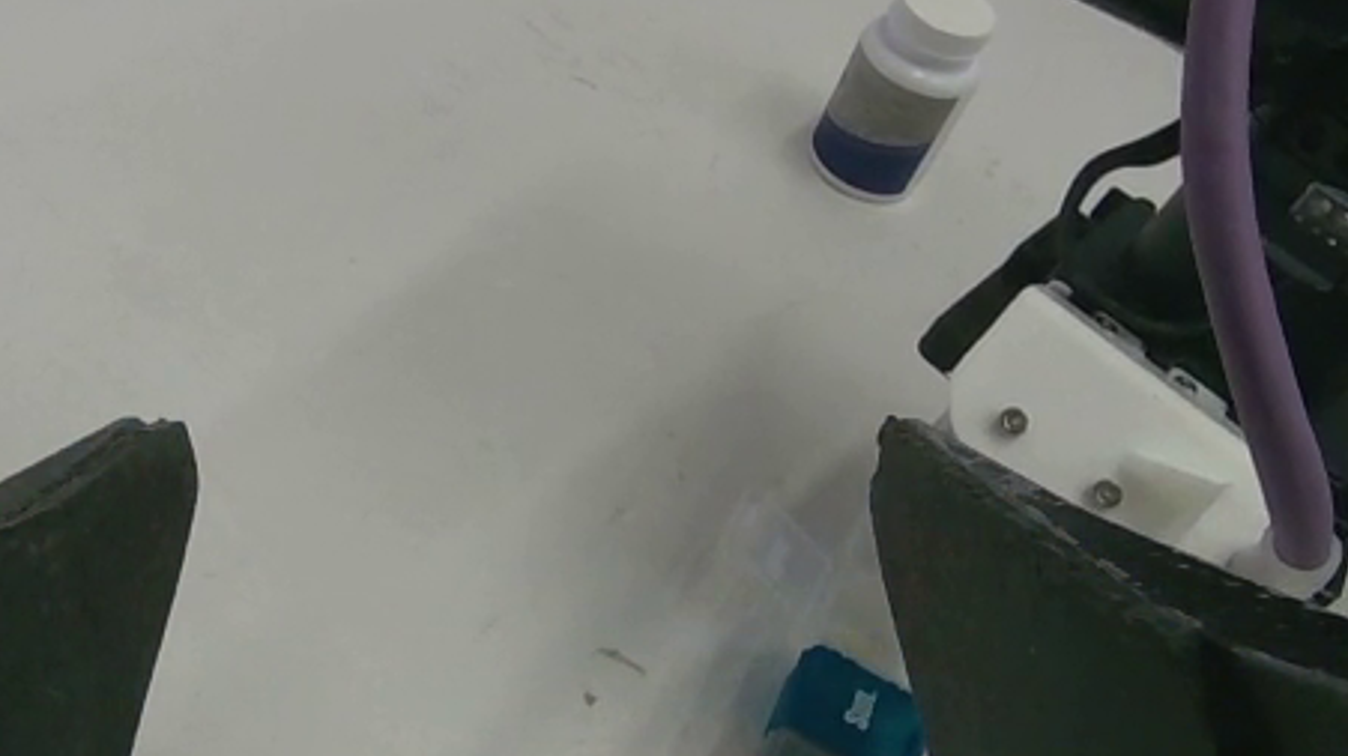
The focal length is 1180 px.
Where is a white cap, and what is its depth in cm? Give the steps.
Location: (943, 16)
Edge pixels: (894, 0), (982, 44)
Size in pixels = √((982 − 894)² + (44 − 0)²) = 98 px
Physical size ≈ 3.7 cm
Depth = focal length × physical size ÷ size in pixels = 1180 × 3.7 ÷ 98 = 44.6 cm
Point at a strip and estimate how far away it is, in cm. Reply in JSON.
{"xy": [838, 724], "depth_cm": 32.5}
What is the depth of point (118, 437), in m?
0.133
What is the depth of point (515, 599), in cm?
35.7
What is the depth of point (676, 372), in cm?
42.3
